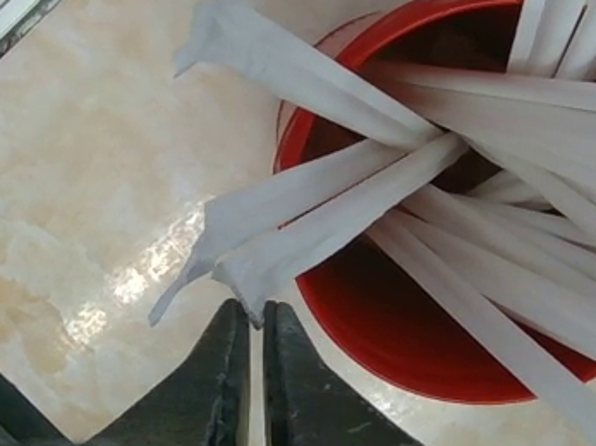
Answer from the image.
Which object, pixel (x=103, y=271) or pixel (x=569, y=163), has more distance to the camera? Answer in a sentence.
Of pixel (x=103, y=271) and pixel (x=569, y=163), the more remote from the camera is pixel (x=103, y=271).
Depth check: is pixel (x=406, y=79) in front of pixel (x=139, y=16) from the camera's point of view?
Yes
Guess how far pixel (x=462, y=398) is from the lens. Answer in a sentence.
The depth of pixel (x=462, y=398) is 0.195 m.
